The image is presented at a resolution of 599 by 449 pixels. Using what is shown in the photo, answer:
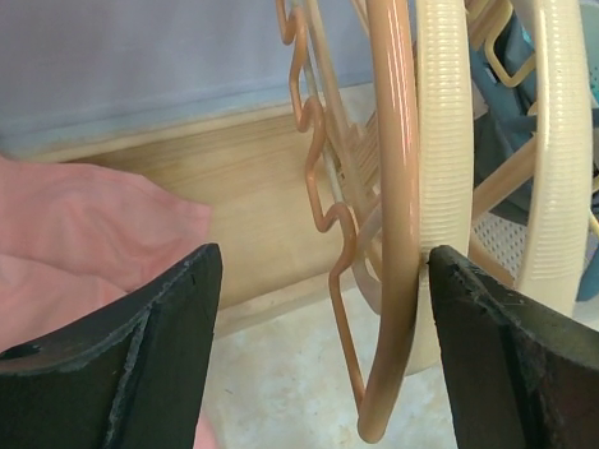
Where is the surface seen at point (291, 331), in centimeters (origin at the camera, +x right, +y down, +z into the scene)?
(-0.8, 11.7, 55.8)

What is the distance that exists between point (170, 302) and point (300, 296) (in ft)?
1.39

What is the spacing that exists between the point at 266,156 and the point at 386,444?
0.36 metres

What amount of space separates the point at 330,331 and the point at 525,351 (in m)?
0.50

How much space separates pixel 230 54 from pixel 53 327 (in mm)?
386

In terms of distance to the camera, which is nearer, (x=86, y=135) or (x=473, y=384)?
(x=473, y=384)

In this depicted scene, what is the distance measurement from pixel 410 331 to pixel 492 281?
38 millimetres

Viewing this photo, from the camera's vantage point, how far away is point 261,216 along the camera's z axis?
0.61 metres

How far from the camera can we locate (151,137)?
0.57 meters

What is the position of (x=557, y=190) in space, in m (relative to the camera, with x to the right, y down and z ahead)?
(0.072, -0.009, 0.135)

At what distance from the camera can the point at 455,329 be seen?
118mm

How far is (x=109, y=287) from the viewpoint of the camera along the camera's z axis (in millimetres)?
476

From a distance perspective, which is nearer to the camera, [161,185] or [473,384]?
[473,384]

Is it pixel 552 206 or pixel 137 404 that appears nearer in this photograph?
pixel 137 404

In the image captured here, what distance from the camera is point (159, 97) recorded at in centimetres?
65.3

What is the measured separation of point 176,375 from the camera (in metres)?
0.11

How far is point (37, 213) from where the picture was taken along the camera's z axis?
0.48 m

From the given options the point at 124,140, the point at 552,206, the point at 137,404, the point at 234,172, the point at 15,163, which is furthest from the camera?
the point at 234,172

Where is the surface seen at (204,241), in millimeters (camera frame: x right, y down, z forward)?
(-107, 19, 578)

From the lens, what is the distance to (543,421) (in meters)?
0.07

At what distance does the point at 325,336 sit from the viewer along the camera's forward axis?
0.56m

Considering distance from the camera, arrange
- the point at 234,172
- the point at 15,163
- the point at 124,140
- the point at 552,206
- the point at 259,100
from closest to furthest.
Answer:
the point at 552,206, the point at 15,163, the point at 124,140, the point at 234,172, the point at 259,100

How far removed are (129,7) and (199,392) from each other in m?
0.50
